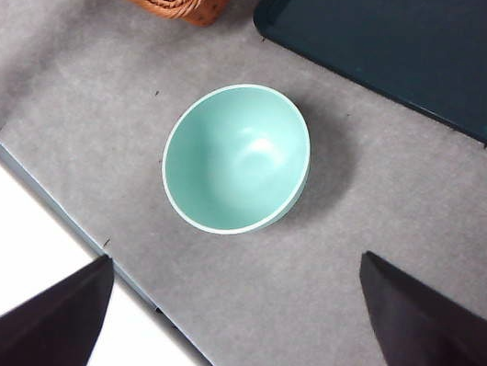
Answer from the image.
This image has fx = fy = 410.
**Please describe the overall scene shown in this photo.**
A pale green, empty vessel rests on a mottled grey surface, with part of a dark, flat object at the upper right and part of a brown item at the top. A white area is visible at the lower left, beyond the edge of the grey surface. Dark gripper fingers appear at the lower left and lower right of the view.

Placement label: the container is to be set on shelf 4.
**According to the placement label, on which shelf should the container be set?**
Shelf 4.

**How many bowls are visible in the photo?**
There is one bowl visible.

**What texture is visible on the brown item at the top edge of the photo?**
It has a woven texture, resembling wicker.

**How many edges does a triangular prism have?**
Nine edges.

**how much do i slide the jaws over and up or down so they're lined up on the dark tray at pixel x=413, y=31
Measure in inches. Answer in JSON. Positive means right and down.**
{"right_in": 5.8, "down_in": -2.0}

